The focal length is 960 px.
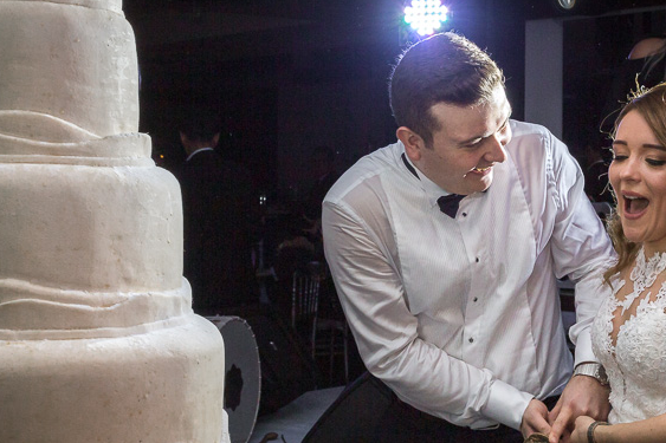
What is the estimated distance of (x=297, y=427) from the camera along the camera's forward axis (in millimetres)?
5997

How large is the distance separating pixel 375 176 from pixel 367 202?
0.28ft

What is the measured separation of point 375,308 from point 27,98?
1.19 m

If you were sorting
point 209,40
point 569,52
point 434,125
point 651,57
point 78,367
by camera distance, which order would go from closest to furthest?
point 78,367 < point 434,125 < point 651,57 < point 569,52 < point 209,40

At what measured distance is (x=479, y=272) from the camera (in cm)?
254

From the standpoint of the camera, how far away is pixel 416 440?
262 centimetres

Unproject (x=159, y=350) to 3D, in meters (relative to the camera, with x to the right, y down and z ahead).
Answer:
(-0.30, 0.22, 1.63)

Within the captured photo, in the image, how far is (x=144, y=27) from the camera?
1310cm

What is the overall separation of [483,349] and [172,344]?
1.14 meters

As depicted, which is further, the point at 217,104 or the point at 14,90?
the point at 217,104

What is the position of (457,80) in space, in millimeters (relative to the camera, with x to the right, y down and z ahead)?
(310, -351, 2405)

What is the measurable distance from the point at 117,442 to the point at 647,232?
134cm

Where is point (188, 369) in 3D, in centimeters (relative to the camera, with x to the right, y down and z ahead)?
(-25, 26, 168)

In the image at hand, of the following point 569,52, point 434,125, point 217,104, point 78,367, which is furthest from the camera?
point 217,104

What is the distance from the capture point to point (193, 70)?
1646 centimetres

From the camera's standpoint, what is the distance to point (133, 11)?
37.4 ft

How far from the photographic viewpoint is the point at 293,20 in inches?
519

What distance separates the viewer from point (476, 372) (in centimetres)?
246

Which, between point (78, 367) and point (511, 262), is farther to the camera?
point (511, 262)

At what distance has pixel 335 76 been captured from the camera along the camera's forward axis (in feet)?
49.6

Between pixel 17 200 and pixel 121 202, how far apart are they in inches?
6.8

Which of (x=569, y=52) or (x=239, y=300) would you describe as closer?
(x=239, y=300)

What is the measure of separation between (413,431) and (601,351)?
594 millimetres
